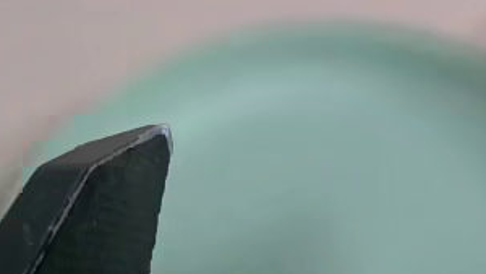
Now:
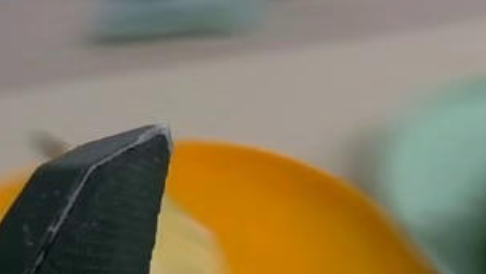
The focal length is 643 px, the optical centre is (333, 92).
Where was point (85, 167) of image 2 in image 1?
on the gripper
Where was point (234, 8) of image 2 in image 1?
out of view
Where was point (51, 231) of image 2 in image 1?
on the gripper
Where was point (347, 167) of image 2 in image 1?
out of view
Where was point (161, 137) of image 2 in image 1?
on the gripper
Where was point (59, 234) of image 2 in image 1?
on the gripper
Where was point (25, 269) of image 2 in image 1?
on the gripper
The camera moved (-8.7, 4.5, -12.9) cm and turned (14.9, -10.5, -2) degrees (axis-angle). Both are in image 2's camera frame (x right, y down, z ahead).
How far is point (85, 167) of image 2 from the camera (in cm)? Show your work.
In image 1: it moves with the camera, so can't triangulate
Estimated depth ≈ 7.4 cm
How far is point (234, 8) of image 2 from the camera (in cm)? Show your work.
In image 1: out of view, so can't triangulate
Estimated depth ≈ 47.2 cm
